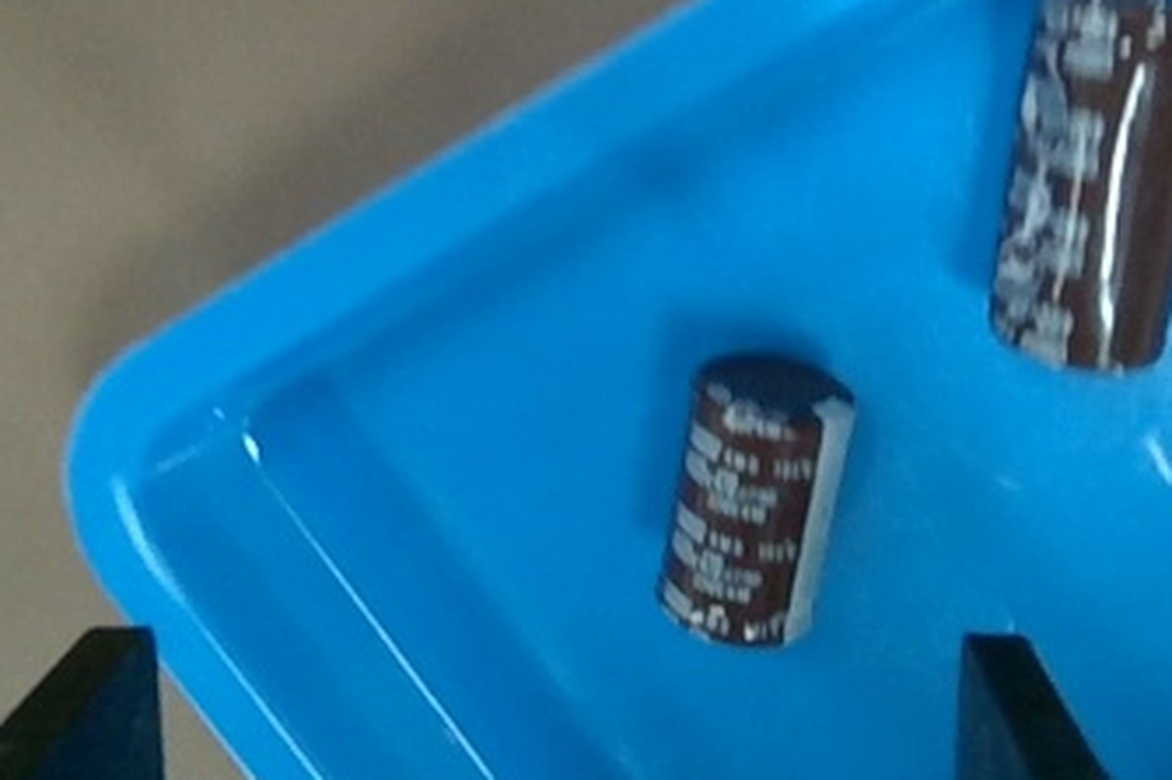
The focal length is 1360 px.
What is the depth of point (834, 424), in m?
0.236
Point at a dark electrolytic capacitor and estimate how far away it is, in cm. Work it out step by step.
Position in the image: (767, 424)
Endpoints: (730, 642), (782, 356)
Span in the image = √((782 − 730)² + (642 − 356)²) = 291 px
True span ≈ 5.2 cm
Depth = focal length × true span ÷ span in the image = 1360 × 5.2 ÷ 291 = 24.3 cm
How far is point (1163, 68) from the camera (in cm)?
20.8
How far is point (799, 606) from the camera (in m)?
0.246
